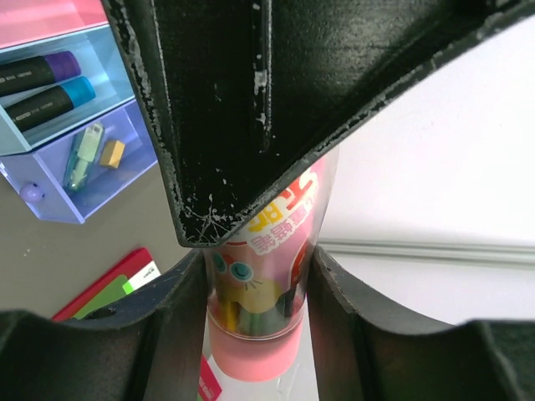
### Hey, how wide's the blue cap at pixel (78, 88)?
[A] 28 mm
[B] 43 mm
A

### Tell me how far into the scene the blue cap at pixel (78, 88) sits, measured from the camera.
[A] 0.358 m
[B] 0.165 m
A

